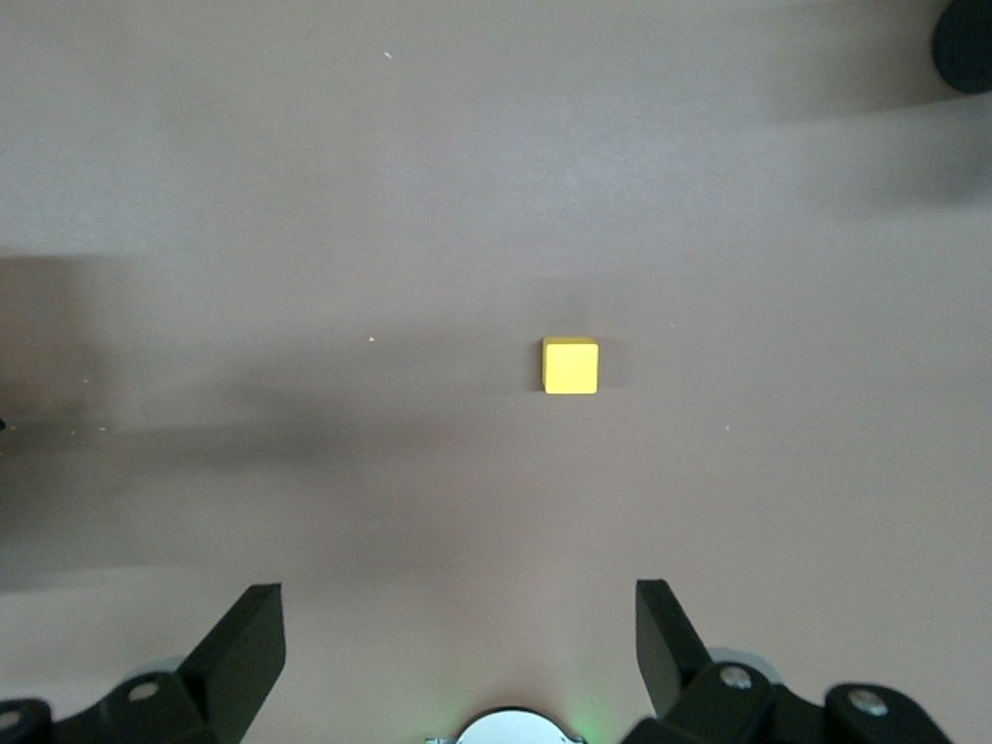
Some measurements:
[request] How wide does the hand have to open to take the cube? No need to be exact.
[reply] 55 mm
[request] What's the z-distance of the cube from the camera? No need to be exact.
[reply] 583 mm
